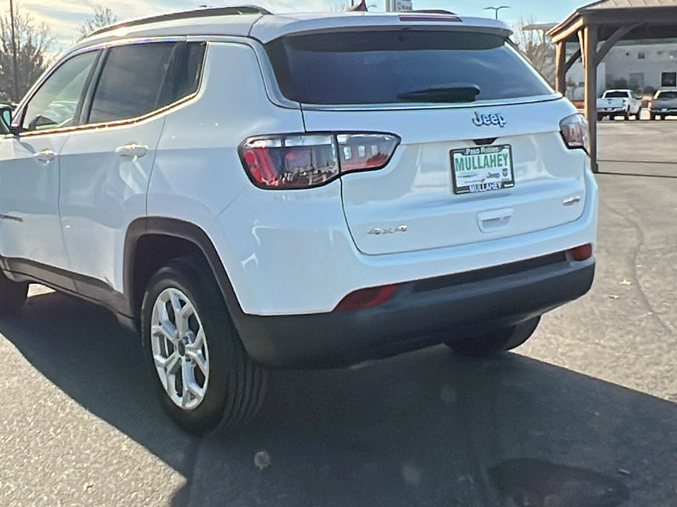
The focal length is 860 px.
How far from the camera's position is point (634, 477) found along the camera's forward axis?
337 cm

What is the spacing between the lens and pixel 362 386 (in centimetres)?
449

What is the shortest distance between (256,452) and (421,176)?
1.38 meters

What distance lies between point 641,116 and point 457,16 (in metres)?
47.0

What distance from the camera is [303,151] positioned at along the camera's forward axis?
10.4 feet

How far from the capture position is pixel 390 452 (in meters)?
3.63

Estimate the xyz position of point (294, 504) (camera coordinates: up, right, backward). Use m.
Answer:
(-0.94, -0.17, -3.21)

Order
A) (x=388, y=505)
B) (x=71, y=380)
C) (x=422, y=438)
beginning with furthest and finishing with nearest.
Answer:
(x=71, y=380) → (x=422, y=438) → (x=388, y=505)

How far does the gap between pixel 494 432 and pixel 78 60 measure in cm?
303

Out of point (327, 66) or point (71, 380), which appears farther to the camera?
point (71, 380)

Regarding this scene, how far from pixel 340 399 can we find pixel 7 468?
1.60 meters

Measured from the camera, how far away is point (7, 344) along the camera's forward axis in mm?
5368

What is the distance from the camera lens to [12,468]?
140 inches

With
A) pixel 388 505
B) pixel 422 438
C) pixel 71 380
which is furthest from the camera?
pixel 71 380

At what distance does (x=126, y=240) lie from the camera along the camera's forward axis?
13.0 feet

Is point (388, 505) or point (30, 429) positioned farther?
point (30, 429)

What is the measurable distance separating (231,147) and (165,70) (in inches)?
35.0

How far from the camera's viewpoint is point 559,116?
3878 millimetres

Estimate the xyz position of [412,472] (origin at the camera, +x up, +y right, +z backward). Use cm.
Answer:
(-87, 29, -343)

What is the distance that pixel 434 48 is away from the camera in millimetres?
3755

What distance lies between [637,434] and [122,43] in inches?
123

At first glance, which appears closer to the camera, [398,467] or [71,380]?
[398,467]

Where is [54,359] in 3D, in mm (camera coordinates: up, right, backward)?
(-633, -1696, -5056)
